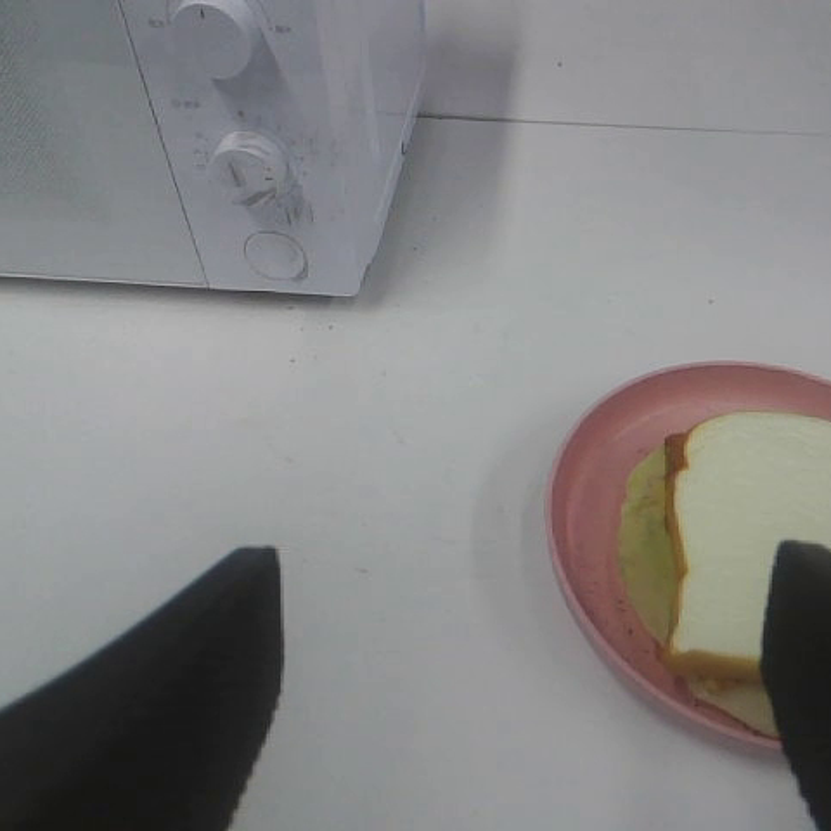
> Would moving the gripper 40 cm in its pointing direction leave it still before the sandwich seen at (759, 521)? True or false?
false
> Must the jaws be moved left so they line up with the round pink plate seen at (580, 502)? True or false?
false
> How far forward of the tool tip is the round pink plate seen at (580, 502), along the tool axis? Use a full sentence.
The round pink plate seen at (580, 502) lies ahead of the gripper tips, along the gripper axis, by 28.5 cm.
